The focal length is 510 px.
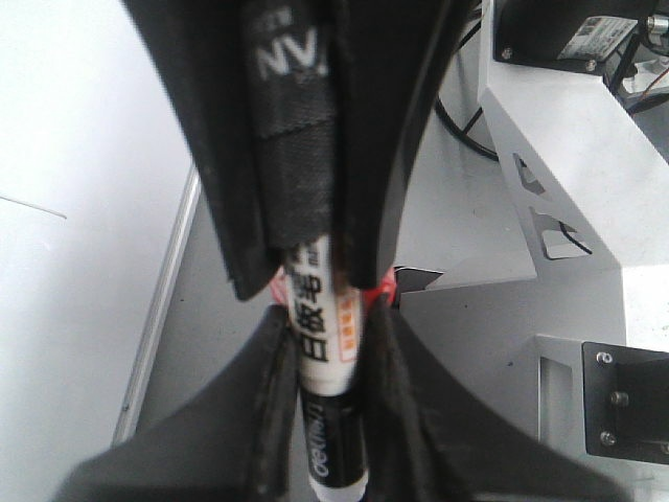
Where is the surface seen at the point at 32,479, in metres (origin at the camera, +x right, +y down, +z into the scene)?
(-0.193, 0.161, 0.328)

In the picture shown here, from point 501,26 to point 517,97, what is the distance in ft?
0.19

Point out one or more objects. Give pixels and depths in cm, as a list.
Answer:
- marker barrel (329,356): 10.2 cm

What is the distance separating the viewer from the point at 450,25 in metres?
0.07

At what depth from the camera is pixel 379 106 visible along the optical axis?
7.5 centimetres

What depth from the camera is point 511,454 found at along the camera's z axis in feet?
0.21

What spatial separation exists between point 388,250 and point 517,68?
396 millimetres

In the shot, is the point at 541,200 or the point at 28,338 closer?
the point at 28,338

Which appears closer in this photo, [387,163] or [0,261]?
[387,163]

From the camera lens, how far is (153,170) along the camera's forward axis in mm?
419

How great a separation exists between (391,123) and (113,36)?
38.1cm

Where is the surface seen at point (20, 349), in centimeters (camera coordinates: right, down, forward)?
(-19.7, 7.6, 32.3)

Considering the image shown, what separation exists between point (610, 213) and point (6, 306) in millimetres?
478

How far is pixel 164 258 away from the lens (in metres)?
0.43

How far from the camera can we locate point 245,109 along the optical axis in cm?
8.0

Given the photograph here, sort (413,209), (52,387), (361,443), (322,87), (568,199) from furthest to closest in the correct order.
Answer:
(413,209) > (568,199) > (52,387) > (361,443) > (322,87)

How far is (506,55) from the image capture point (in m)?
0.43

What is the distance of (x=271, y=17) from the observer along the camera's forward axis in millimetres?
73
